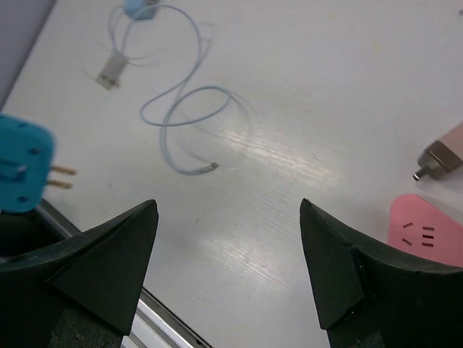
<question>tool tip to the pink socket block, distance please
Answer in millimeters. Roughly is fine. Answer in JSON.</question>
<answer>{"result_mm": 175}</answer>
